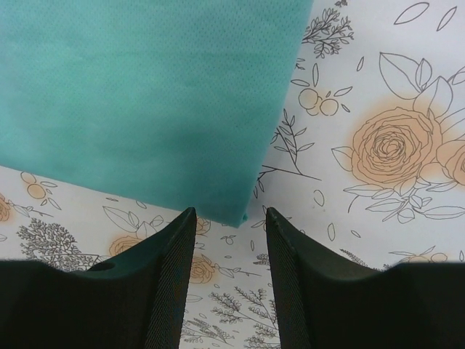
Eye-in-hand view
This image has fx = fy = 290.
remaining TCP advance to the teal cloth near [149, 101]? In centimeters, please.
2.4 centimeters

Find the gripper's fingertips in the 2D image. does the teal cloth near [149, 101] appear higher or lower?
Higher

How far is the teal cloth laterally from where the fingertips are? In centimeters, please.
Left 3.5 centimeters

